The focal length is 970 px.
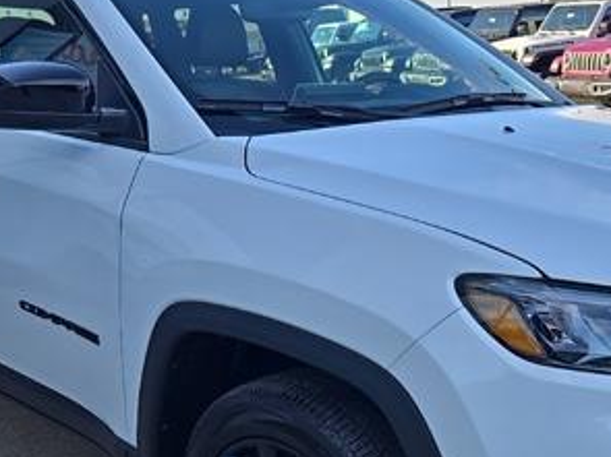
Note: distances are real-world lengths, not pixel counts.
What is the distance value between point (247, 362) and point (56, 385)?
688 mm

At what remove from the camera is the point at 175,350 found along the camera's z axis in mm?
2378

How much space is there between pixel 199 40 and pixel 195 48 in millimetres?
56

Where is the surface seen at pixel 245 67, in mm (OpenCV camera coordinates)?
(-161, -438, 2762)

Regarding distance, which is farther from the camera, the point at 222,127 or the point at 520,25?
the point at 520,25

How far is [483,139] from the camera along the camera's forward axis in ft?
7.71

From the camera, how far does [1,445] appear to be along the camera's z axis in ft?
12.9

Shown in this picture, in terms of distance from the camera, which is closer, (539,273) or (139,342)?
(539,273)

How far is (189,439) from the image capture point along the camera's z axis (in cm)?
252

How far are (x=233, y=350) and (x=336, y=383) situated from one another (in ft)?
1.43

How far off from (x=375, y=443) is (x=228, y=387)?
0.66m

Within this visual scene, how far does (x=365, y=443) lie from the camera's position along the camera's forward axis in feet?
6.45

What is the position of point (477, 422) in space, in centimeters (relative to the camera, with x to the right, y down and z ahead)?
(31, 35, 172)

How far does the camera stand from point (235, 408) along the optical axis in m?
2.25

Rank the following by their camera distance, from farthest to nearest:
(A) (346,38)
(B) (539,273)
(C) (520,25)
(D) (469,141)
(C) (520,25) → (A) (346,38) → (D) (469,141) → (B) (539,273)

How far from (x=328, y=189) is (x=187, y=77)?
0.69 m

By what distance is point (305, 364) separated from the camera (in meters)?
2.17

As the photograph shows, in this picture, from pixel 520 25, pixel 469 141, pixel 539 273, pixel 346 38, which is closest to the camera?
pixel 539 273

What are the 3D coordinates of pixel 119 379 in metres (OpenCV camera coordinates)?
(-0.49, 0.40, 2.58)

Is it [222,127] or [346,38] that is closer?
[222,127]

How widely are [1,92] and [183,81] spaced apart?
0.45 meters

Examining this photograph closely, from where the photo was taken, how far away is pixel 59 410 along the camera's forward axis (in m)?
2.90

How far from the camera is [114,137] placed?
2.56m
